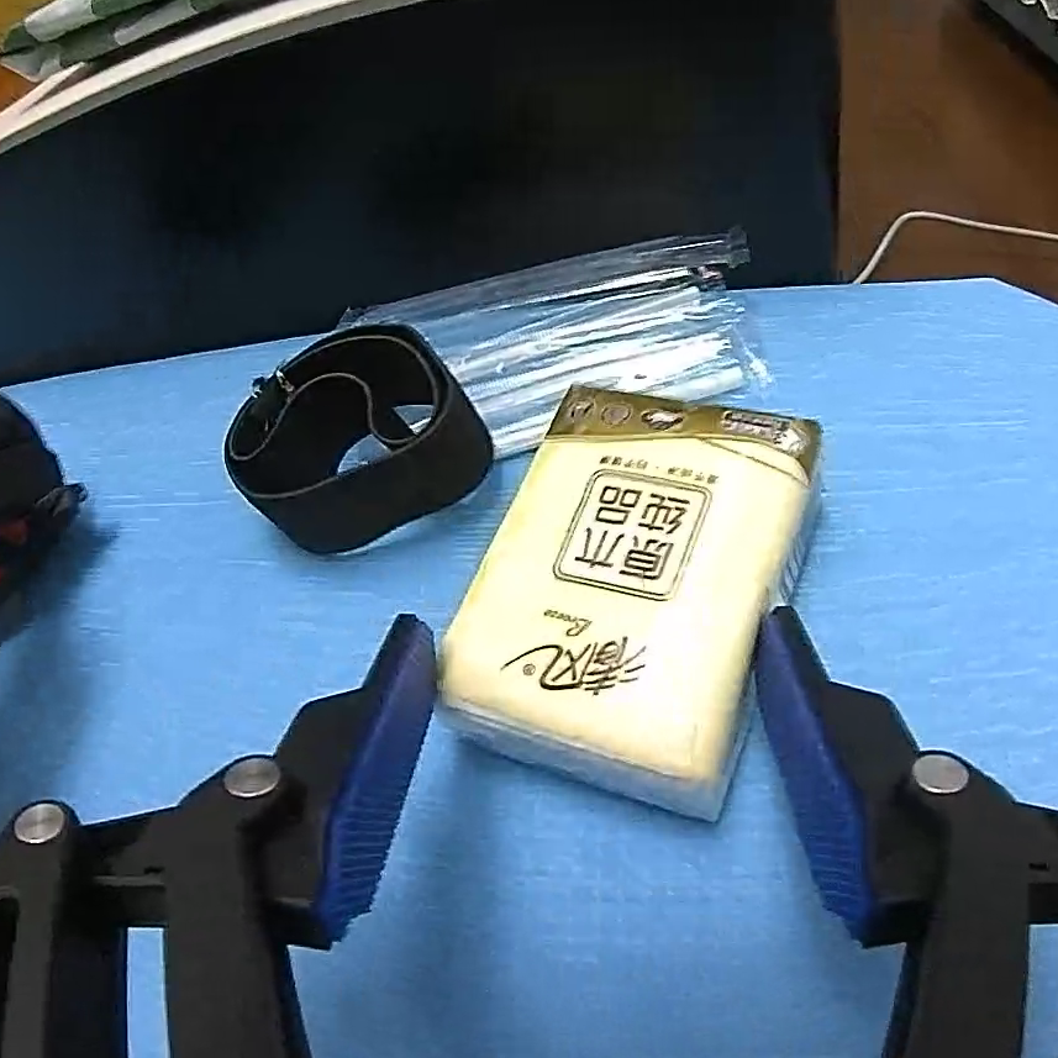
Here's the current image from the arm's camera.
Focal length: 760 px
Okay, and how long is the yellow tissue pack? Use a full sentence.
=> Taking its longest dimension, the yellow tissue pack measures about 2.8 inches.
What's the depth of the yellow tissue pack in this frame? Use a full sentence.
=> The yellow tissue pack lies at roughly 4.7 inches from the camera.
